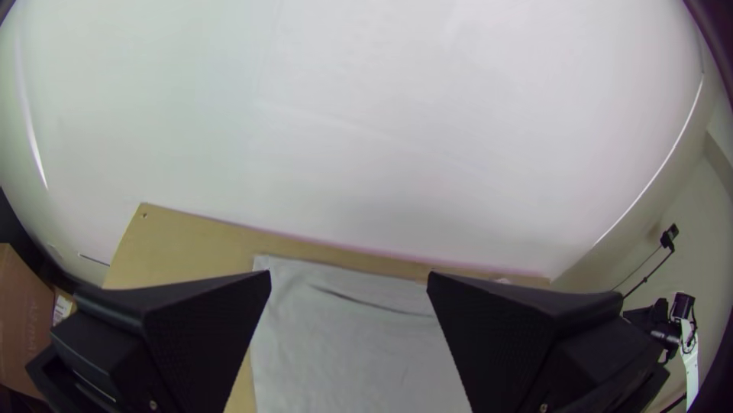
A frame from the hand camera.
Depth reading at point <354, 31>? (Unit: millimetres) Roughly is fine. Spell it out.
Two hundred fifty-three millimetres

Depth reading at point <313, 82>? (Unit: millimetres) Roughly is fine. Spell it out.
Two hundred ninety-six millimetres

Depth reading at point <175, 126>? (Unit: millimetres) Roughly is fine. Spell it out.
Three hundred ten millimetres

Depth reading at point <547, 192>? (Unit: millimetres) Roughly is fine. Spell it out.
Four hundred sixty-four millimetres

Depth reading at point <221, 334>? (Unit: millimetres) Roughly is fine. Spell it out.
Sixty-five millimetres

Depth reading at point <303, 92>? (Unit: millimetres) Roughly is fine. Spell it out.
Three hundred six millimetres

